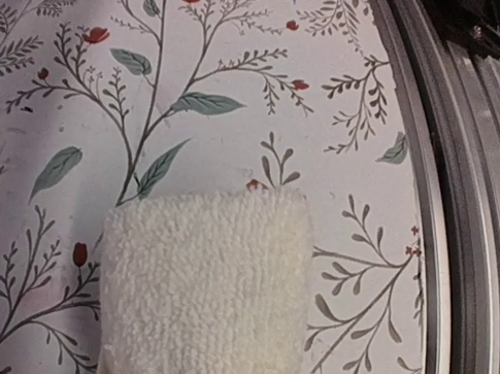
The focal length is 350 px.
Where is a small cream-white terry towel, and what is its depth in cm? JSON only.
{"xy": [206, 276], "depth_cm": 6.9}
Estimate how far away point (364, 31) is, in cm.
16.9
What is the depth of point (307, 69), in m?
0.153
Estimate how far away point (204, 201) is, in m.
0.073
